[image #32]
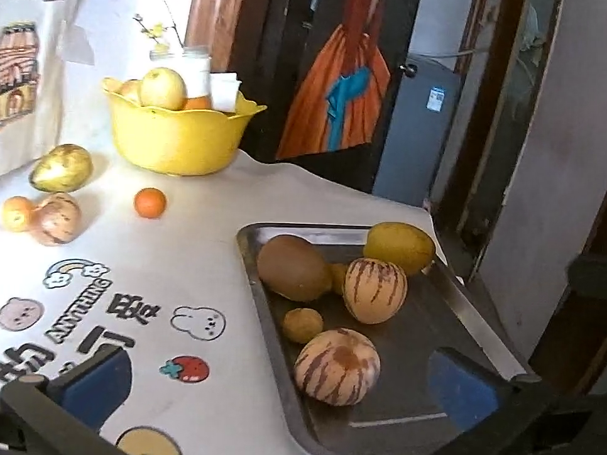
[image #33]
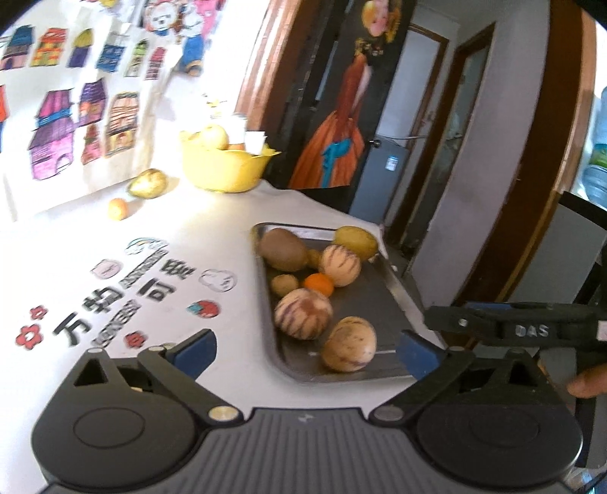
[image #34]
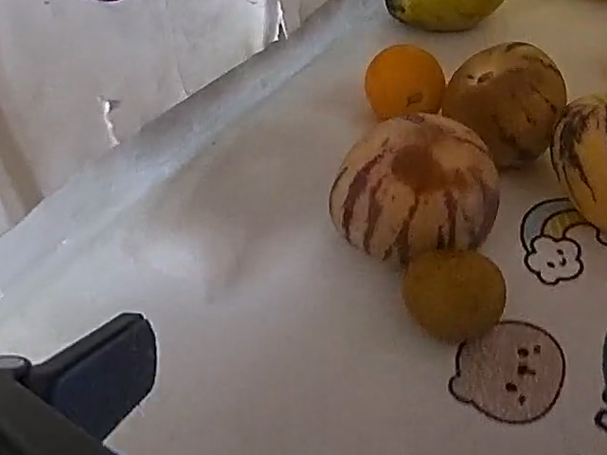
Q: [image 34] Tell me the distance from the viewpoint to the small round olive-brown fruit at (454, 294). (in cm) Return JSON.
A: {"answer_cm": 19.1}
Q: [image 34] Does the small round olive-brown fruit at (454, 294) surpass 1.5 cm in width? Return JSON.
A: {"answer": true}
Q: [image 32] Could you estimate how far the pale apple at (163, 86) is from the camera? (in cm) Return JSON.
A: {"answer_cm": 48.4}
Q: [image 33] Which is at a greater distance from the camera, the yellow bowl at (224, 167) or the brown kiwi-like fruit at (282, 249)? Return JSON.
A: {"answer": "yellow bowl"}
